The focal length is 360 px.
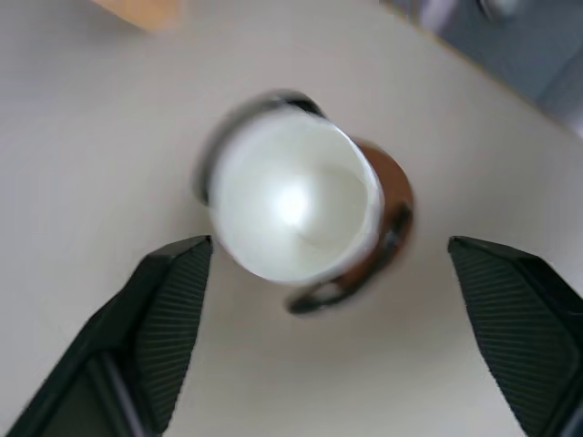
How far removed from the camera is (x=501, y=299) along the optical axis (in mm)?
79

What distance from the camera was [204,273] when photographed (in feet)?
0.313

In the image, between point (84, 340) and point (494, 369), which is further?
point (494, 369)

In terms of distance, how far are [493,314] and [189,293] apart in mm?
70

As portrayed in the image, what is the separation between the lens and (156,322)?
65 millimetres

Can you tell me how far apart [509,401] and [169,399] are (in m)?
0.071

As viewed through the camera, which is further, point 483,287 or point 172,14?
point 172,14

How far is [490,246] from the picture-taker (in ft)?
0.286

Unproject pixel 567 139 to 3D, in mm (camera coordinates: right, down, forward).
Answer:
(186, -54, 241)

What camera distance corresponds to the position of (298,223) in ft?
0.677

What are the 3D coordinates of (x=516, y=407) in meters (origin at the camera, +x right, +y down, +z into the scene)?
(0.046, 0.039, 0.073)

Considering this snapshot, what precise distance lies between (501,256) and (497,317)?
1.4 centimetres

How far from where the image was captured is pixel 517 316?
2.86 inches

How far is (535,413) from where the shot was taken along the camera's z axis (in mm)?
67

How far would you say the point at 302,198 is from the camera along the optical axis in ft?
0.674

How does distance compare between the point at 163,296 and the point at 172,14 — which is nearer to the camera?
the point at 163,296

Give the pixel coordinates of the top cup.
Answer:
[291,199]
